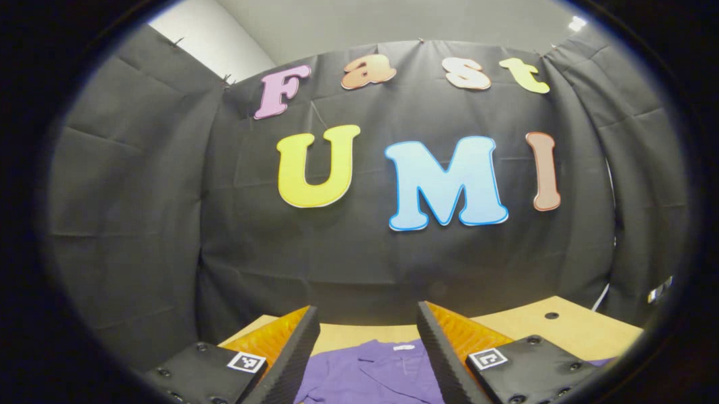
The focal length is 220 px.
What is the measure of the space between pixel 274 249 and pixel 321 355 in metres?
0.492

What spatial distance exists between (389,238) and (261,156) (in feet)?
2.251

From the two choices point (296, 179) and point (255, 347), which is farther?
point (296, 179)

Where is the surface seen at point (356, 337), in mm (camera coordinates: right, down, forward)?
(-14, 476, 547)

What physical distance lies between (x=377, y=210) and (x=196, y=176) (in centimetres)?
99.3

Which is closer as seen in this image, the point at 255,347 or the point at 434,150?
the point at 255,347

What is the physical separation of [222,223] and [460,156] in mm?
1053

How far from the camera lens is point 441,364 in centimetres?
6.8

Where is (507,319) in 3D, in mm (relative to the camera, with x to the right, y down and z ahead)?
(488, 438, 482)

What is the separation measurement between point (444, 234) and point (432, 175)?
225 millimetres

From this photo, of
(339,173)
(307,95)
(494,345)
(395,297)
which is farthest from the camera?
(307,95)

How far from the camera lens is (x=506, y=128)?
25.01 inches

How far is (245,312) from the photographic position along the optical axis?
30.87 inches

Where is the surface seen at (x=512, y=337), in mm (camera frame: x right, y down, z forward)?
(430, 429, 369)

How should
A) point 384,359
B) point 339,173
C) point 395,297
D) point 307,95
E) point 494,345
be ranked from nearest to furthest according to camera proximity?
1. point 494,345
2. point 384,359
3. point 395,297
4. point 339,173
5. point 307,95

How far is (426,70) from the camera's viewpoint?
77.0cm

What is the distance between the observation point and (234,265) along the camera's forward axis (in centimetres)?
82.0

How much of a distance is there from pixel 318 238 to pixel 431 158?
0.506 m

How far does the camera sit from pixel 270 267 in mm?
769

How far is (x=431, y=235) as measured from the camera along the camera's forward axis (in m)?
0.655

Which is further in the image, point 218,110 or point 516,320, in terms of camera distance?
point 218,110

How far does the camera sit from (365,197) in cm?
73.4

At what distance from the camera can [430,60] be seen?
2.557ft
